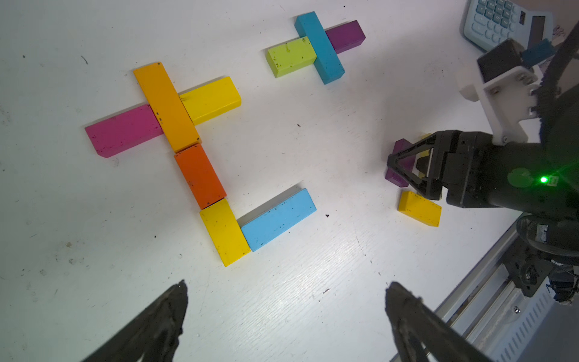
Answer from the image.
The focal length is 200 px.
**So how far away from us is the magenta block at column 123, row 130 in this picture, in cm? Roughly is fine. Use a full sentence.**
The magenta block at column 123, row 130 sits 20cm from the camera.

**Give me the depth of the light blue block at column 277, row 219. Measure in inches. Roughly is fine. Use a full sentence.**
The light blue block at column 277, row 219 sits 9in from the camera.

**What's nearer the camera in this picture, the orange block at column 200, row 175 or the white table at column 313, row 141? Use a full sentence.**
Of the orange block at column 200, row 175 and the white table at column 313, row 141, the shallower in depth is the orange block.

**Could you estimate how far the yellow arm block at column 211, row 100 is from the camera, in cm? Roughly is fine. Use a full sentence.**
The yellow arm block at column 211, row 100 has a depth from the camera of 23cm.

